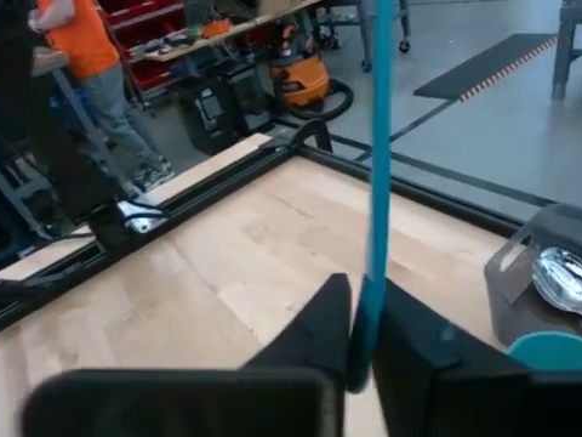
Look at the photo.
(1) Estimate the camera's range to the spot at pixel 144,362. Reply in plain English.
Solution: Approximately 47 centimetres.
(2) Range to the spot at pixel 415,382? Reply in plain English.
Solution: About 6 centimetres.
(3) how far the spot at pixel 393,300 from the spot at pixel 205,56
Reply in plain English.
Solution: My estimate is 361 centimetres.
